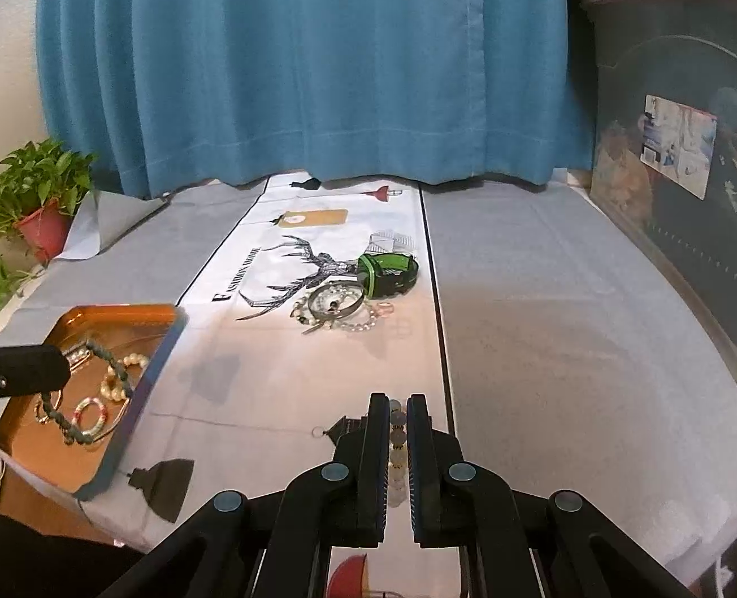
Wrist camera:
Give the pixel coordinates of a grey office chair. No grey office chair in view.
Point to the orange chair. Not found.
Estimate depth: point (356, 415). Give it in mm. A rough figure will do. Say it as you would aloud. Two hundred sixty-one millimetres.
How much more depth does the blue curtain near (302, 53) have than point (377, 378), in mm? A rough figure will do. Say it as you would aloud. Two hundred nine millimetres.
